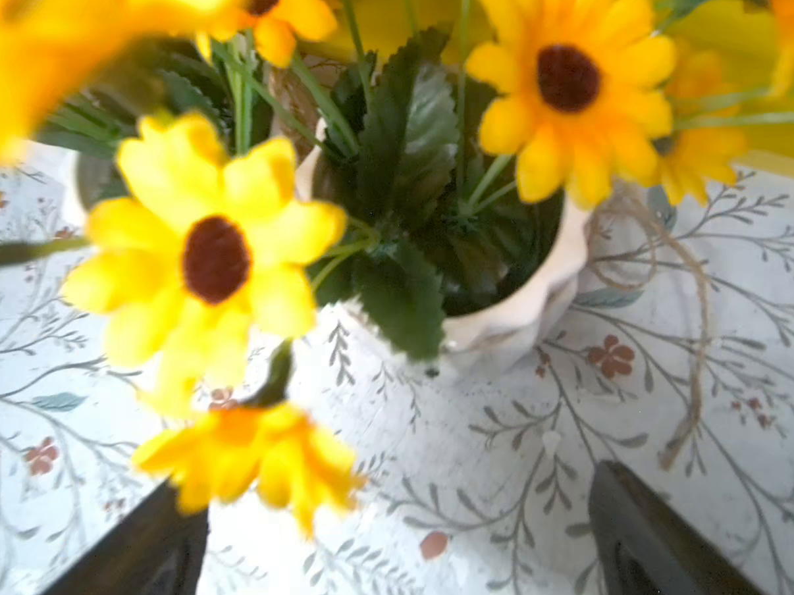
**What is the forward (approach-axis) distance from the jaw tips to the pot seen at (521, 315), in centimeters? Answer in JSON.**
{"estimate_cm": 2.8}

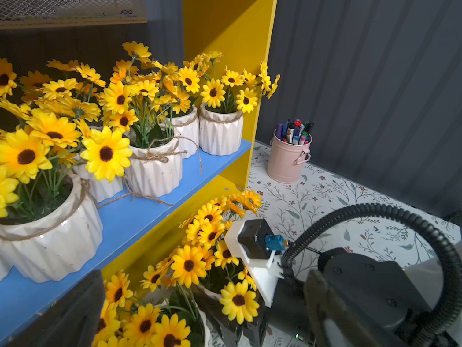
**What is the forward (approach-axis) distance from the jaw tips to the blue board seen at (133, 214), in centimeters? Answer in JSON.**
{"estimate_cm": 16.8}

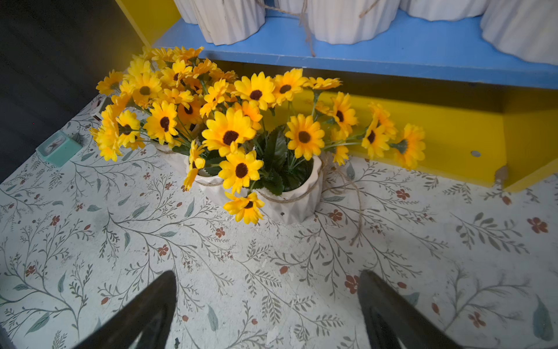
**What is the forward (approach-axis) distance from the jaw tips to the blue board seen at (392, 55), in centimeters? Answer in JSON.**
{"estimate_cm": 14.7}

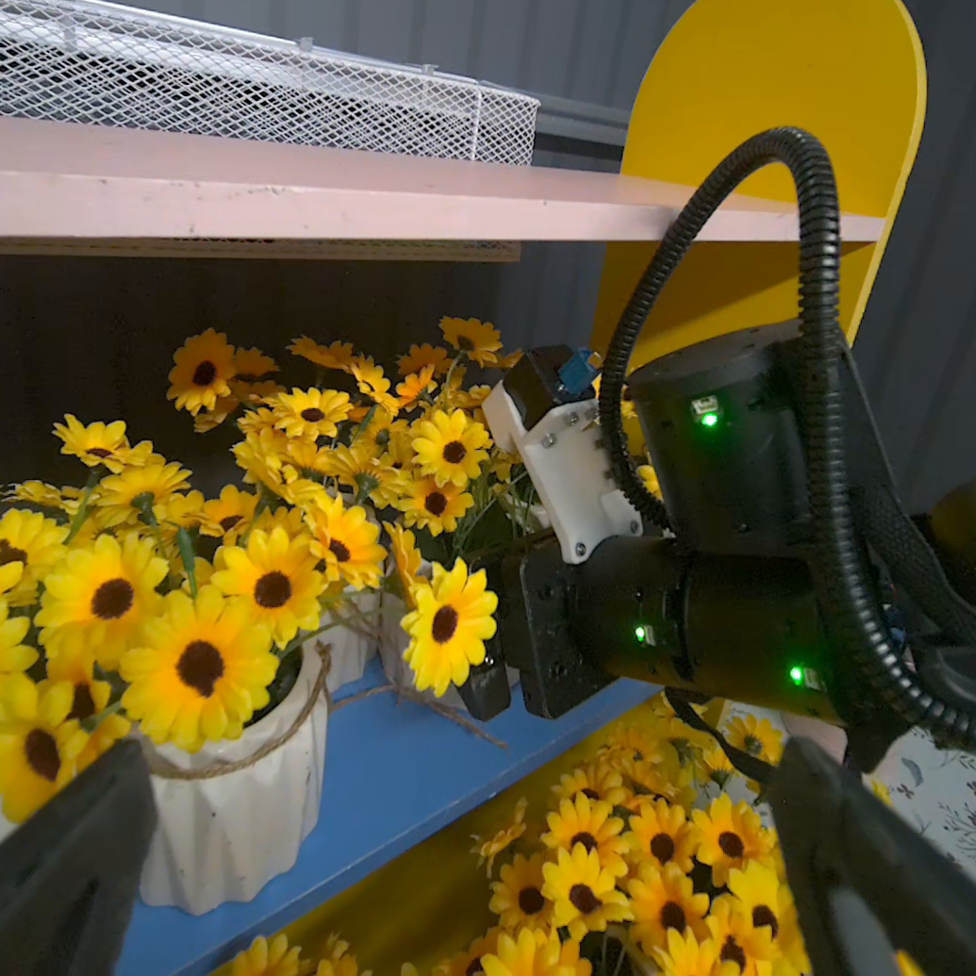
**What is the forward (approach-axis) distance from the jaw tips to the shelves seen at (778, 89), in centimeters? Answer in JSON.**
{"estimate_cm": 37.9}

